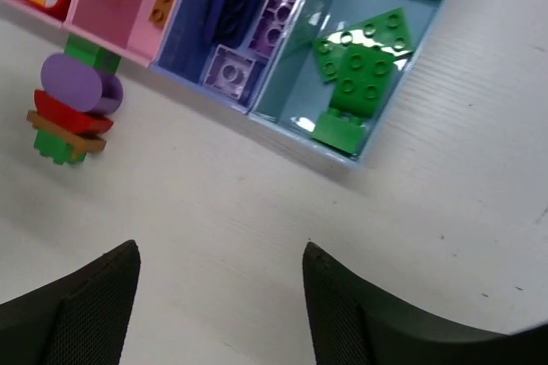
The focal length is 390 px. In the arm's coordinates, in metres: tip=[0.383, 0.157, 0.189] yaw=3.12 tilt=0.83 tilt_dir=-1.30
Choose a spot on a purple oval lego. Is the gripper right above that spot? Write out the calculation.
Purple oval lego: pixel (88, 90)
Spot straight below the gripper: (294, 205)
Offset right in the image: about -0.167 m
Offset up in the image: about 0.092 m
Image right, in the arm's axes = (cos(yaw), sin(yaw)) = (cos(3.12), sin(3.12)) = (-1.000, 0.022)
Image up, in the arm's axes = (-sin(yaw), cos(yaw)) = (-0.022, -1.000)
Move = offset right * image right + offset up * image up = -0.167 * (-1.000, 0.022) + 0.092 * (-0.022, -1.000) = (0.165, -0.096) m
Goal = tip + move = (0.383, 0.157) + (0.165, -0.096) = (0.548, 0.061) m
Length of the move = sqrt(0.165^2 + (-0.096)^2) = 0.191 m
Lined up (within 0.02 m)? 0.191 >= 0.02, so no
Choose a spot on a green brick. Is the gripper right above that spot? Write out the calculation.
Green brick: pixel (79, 48)
Spot straight below the gripper: (294, 205)
Offset right in the image: about -0.174 m
Offset up in the image: about 0.127 m
Image right, in the arm's axes = (cos(yaw), sin(yaw)) = (cos(3.12), sin(3.12)) = (-1.000, 0.022)
Image up, in the arm's axes = (-sin(yaw), cos(yaw)) = (-0.022, -1.000)
Move = offset right * image right + offset up * image up = -0.174 * (-1.000, 0.022) + 0.127 * (-0.022, -1.000) = (0.171, -0.131) m
Goal = tip + move = (0.383, 0.157) + (0.171, -0.131) = (0.554, 0.026) m
Length of the move = sqrt(0.171^2 + (-0.131)^2) = 0.215 m
Lined up (within 0.02 m)? 0.215 >= 0.02, so no
